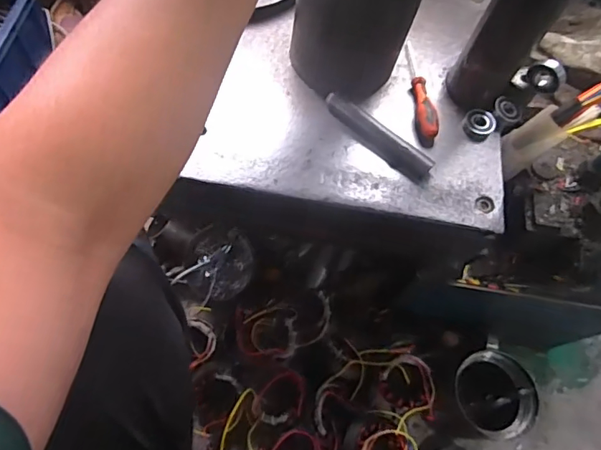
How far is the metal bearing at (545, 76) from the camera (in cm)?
56.0
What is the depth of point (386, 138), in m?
0.554
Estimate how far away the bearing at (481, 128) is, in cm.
58.8
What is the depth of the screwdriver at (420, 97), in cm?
60.0
